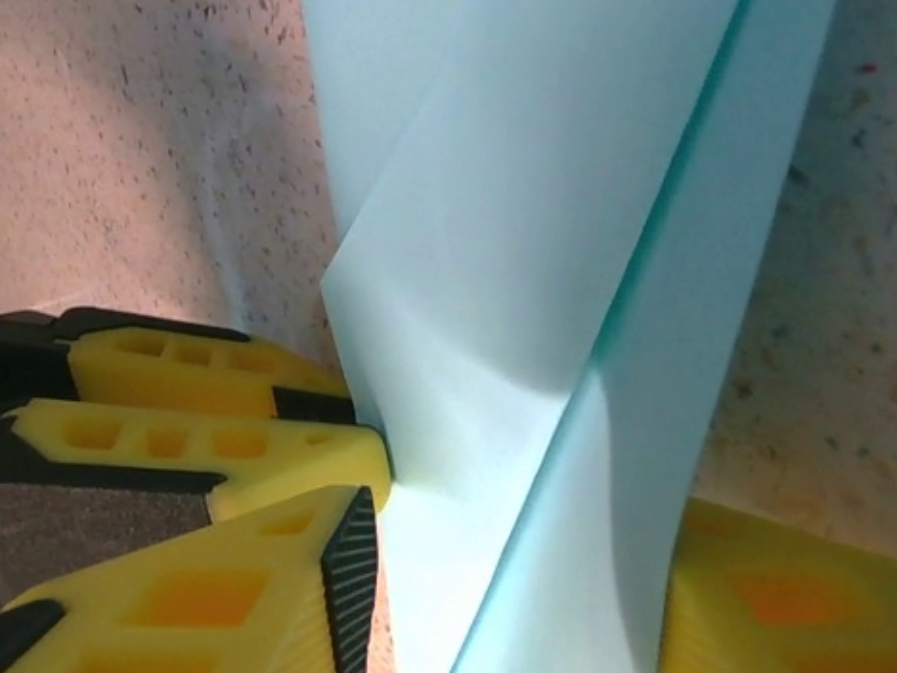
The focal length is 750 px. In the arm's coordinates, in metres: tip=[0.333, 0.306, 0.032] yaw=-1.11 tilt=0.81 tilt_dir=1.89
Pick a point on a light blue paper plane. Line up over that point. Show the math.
Light blue paper plane: at (475, 274)
Going straight down, the gripper lands at: (573, 467)
Offset right in the image ≈ -0.022 m
Offset up in the image ≈ 0.022 m
Image right, in the arm's axes = (cos(yaw), sin(yaw)) = (cos(-1.11), sin(-1.11)) = (0.445, -0.896)
Image up, in the arm's axes = (-sin(yaw), cos(yaw)) = (0.896, 0.445)
Move = offset right · image right + offset up · image up = -0.022 · (0.445, -0.896) + 0.022 · (0.896, 0.445) = (0.010, 0.030) m
New position = tip + move = (0.333, 0.306) + (0.010, 0.030) = (0.343, 0.336) m
Distance to move = √(0.010² + 0.030²) = 0.032 m
Lined up to begin with (within 0.02 m)? 0.032 ≥ 0.02, so no
